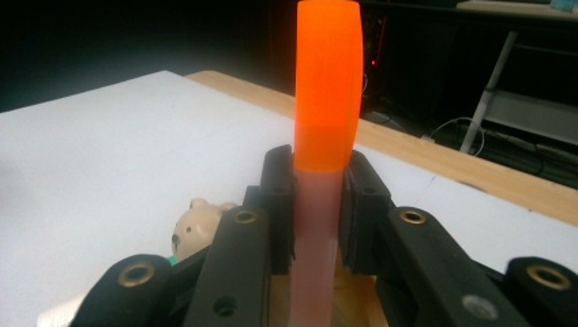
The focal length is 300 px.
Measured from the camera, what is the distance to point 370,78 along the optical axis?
1838 mm

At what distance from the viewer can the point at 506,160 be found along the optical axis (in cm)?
155.6

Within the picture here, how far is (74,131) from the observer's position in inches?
14.60

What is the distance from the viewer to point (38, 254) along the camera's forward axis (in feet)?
0.71

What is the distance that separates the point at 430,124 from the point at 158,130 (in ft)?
4.83

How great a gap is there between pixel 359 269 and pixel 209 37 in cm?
135.4

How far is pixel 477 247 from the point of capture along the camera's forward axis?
221mm

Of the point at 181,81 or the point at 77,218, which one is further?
the point at 181,81

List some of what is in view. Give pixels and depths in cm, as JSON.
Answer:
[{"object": "marker", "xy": [326, 136], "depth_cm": 8.5}]

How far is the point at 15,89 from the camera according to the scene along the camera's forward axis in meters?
0.75

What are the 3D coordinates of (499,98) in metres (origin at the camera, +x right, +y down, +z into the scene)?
(0.941, -0.288, 1.309)

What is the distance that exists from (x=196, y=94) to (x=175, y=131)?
0.412 feet

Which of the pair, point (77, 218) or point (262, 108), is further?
point (262, 108)

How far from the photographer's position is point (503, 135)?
61.97 inches

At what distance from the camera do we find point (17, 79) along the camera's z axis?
746 millimetres

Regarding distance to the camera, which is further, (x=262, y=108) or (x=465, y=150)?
(x=465, y=150)

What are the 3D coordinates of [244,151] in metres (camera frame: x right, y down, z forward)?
(-0.049, -0.013, 0.333)

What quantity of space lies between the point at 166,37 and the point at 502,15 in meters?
1.07
